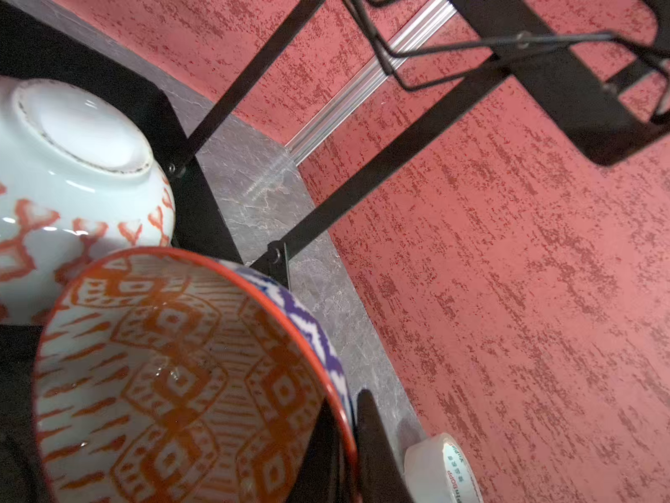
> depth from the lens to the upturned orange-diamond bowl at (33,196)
Looks like 100 millimeters.
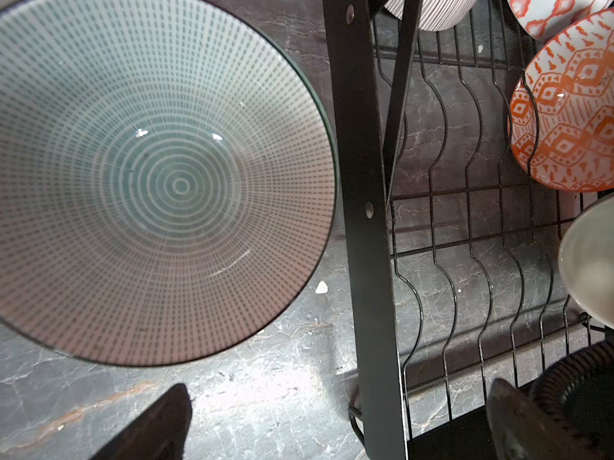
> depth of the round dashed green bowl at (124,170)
Looks like 138 millimeters.
